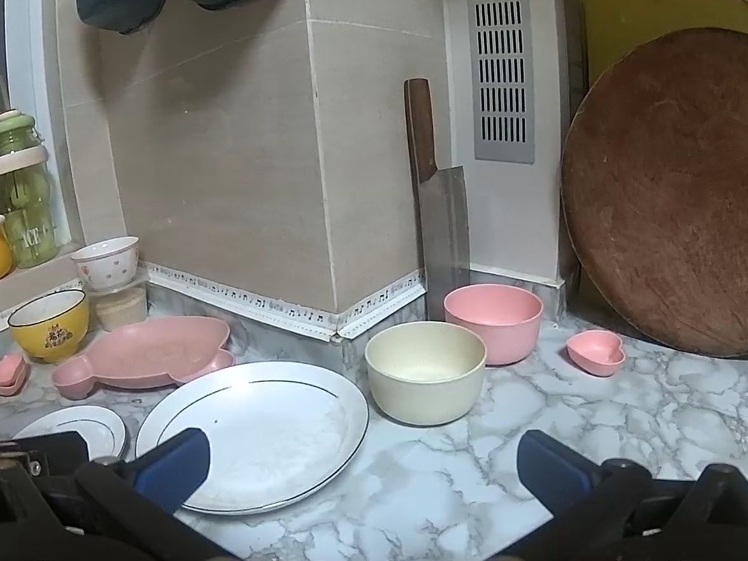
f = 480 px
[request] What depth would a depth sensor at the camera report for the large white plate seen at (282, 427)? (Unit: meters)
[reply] 0.430 m.
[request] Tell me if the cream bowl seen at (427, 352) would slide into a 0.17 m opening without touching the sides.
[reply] Yes.
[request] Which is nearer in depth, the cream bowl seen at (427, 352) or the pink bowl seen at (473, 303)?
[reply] The cream bowl.
